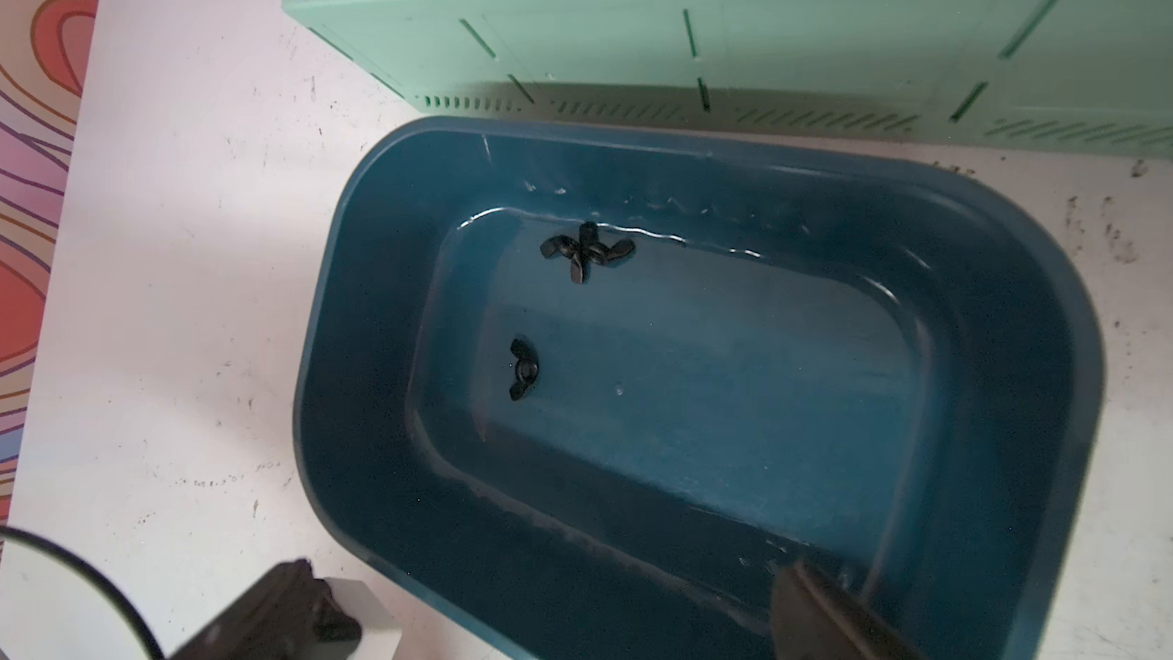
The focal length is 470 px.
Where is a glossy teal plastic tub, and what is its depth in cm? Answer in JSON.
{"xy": [824, 383], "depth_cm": 18.2}
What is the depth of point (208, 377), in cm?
33.6
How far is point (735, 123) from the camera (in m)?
0.196
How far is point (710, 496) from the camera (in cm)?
19.6
